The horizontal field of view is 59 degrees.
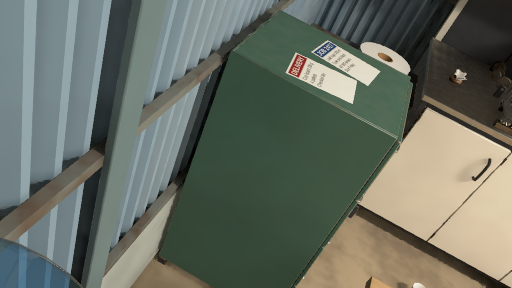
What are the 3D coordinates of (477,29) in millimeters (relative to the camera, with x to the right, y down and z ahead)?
(1248, -645, 2526)

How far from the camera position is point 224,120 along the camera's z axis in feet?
4.57

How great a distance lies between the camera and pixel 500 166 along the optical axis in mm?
2026

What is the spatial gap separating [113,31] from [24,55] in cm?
22.2

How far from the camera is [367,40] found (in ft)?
10.45

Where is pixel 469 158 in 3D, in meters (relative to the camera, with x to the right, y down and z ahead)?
(0.981, 0.067, 2.060)

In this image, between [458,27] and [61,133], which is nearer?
[61,133]

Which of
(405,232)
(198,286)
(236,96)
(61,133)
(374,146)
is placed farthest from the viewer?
(405,232)

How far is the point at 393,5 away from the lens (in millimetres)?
2989

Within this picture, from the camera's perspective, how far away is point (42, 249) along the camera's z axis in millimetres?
911

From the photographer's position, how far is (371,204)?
7.830ft

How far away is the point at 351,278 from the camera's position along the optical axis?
219.0cm

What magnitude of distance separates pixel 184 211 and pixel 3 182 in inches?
39.91

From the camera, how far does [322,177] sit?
4.486 ft

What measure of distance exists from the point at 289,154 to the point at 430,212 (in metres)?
1.24

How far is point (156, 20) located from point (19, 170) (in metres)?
0.31

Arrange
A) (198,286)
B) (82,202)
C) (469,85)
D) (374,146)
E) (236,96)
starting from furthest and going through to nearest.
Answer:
(469,85) → (198,286) → (236,96) → (374,146) → (82,202)

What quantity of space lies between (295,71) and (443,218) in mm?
1410

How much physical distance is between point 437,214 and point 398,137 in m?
1.21

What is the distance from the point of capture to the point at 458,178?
213.0cm

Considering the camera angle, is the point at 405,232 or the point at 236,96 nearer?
the point at 236,96

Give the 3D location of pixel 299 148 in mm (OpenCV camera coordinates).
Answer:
(130, 13, 1344)

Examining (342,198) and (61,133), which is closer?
(61,133)
